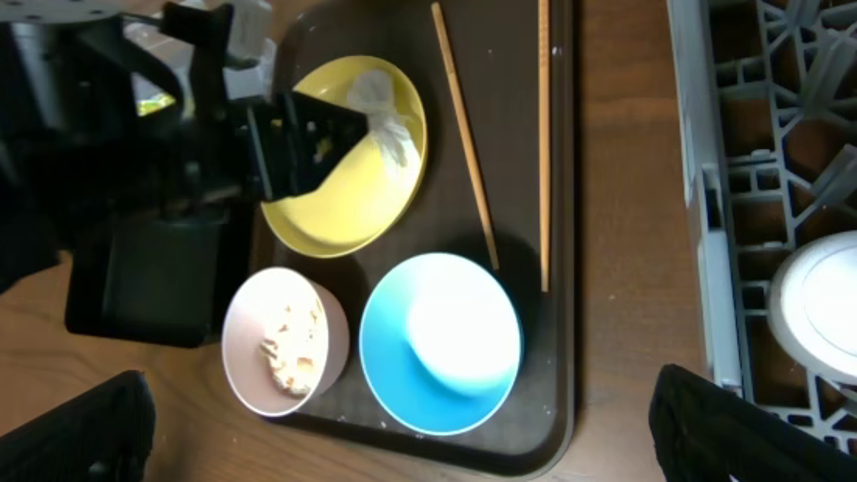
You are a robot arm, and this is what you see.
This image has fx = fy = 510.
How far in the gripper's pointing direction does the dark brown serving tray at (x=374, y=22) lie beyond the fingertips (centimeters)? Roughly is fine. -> 44 cm more.
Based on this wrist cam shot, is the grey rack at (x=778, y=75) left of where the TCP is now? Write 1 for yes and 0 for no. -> 0
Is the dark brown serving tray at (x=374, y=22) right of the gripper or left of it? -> Left, that's it.
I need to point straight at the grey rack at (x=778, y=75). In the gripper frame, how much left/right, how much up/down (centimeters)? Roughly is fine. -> The in-plane displacement from the gripper axis to the grey rack at (x=778, y=75) amounts to 22 cm to the right and 3 cm up.
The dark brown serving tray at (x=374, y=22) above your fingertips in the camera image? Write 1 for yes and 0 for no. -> 1.
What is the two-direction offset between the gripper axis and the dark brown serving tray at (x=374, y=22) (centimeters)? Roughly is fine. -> Move 2 cm to the left and 5 cm up.
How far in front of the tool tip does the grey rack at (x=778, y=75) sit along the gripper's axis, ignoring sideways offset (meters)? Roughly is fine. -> It's 0.23 m.
